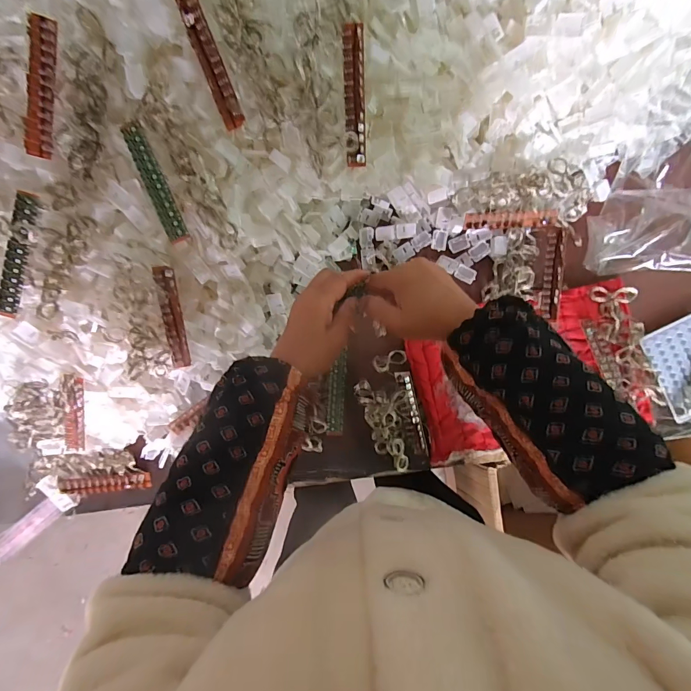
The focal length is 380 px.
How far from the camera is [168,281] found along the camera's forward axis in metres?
0.422

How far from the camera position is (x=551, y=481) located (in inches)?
12.40

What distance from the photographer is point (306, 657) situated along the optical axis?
8.03 inches

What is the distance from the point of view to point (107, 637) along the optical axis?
0.249m

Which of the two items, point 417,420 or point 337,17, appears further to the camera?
point 417,420

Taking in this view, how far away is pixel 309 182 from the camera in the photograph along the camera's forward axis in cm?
43.6

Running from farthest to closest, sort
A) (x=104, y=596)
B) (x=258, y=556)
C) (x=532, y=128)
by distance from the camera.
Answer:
(x=532, y=128) → (x=258, y=556) → (x=104, y=596)

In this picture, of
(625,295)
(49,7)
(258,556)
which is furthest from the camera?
(625,295)

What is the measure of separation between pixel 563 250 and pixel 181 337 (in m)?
0.497

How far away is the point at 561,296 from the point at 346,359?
0.304 metres

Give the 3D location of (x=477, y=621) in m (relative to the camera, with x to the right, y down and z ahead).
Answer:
(0.067, 0.141, 0.196)

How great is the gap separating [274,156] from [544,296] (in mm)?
377

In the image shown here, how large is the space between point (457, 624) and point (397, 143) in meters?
0.453

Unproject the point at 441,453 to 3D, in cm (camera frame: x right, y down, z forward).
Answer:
(13.6, 15.3, 54.2)

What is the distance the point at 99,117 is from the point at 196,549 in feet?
1.400

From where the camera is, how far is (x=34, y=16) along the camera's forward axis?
1.195 feet

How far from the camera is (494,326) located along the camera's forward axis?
331 millimetres

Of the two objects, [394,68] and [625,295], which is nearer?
[394,68]

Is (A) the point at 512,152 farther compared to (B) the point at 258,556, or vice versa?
(A) the point at 512,152

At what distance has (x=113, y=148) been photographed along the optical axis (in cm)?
41.1

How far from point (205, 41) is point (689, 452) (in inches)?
41.88

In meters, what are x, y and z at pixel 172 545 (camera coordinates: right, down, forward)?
(-0.131, 0.151, 0.290)

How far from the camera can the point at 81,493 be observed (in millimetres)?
552
